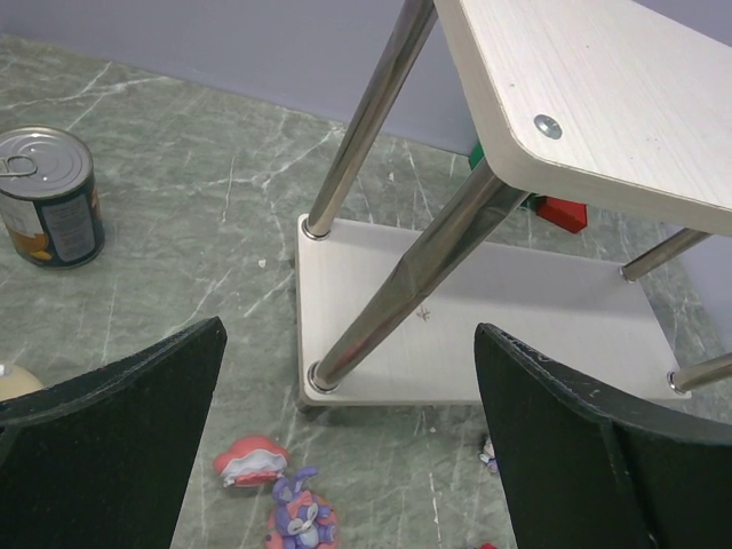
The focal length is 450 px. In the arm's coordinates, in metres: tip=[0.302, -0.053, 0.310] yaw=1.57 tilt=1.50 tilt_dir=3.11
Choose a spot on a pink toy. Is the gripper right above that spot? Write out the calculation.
Pink toy: pixel (255, 460)
Going straight down, the gripper lands at: (235, 472)
Offset right in the image: about 0.013 m
Offset up in the image: about 0.009 m
Image right, in the arm's axes = (cos(yaw), sin(yaw)) = (cos(1.57), sin(1.57)) = (0.001, 1.000)
Image up, in the arm's axes = (-sin(yaw), cos(yaw)) = (-1.000, 0.001)
Move = offset right * image right + offset up * image up = 0.013 * (0.001, 1.000) + 0.009 * (-1.000, 0.001) = (-0.009, 0.013) m
Goal = tip + move = (0.302, -0.053) + (-0.009, 0.013) = (0.293, -0.040) m
Distance to move = sqrt((-0.009)^2 + 0.013^2) = 0.016 m
Lined up (within 0.02 m)? 0.016 < 0.02, so yes
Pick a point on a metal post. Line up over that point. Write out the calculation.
Metal post: pixel (418, 16)
Going straight down, the gripper lands at: (235, 472)
Offset right in the image: about 0.033 m
Offset up in the image: about 0.213 m
Image right, in the arm's axes = (cos(yaw), sin(yaw)) = (cos(1.57), sin(1.57)) = (0.001, 1.000)
Image up, in the arm's axes = (-sin(yaw), cos(yaw)) = (-1.000, 0.001)
Move = offset right * image right + offset up * image up = 0.033 * (0.001, 1.000) + 0.213 * (-1.000, 0.001) = (-0.213, 0.033) m
Goal = tip + move = (0.302, -0.053) + (-0.213, 0.033) = (0.089, -0.020) m
Distance to move = sqrt((-0.213)^2 + 0.033^2) = 0.216 m
Lined up before moving (within 0.02 m)? 0.216 >= 0.02, so no
